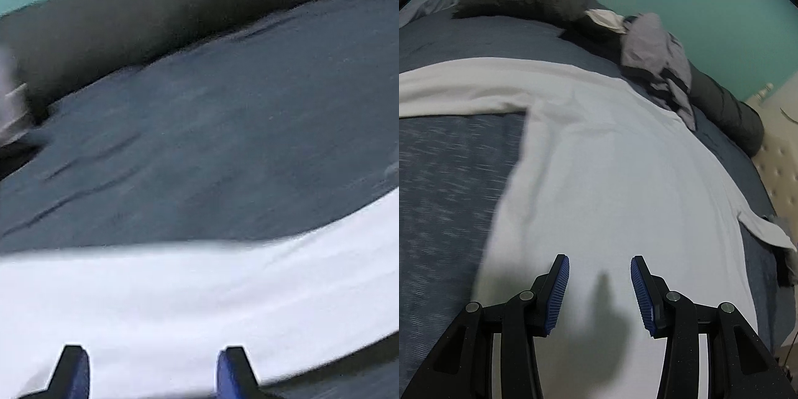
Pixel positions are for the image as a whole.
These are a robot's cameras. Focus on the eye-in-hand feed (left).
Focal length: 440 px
[request] Which one is closer up, the spot at pixel [177, 345] or the bedcover located at [298, 127]?
[reply] The spot at pixel [177, 345]
[request] Camera distance of the shirt located at [82, 307], in centimetres? A rough figure will do.
[reply] 34 cm
[request] Looking at this photo, what's the depth of the spot at pixel [5, 58], in centimetres? A rough figure will do.
[reply] 73 cm
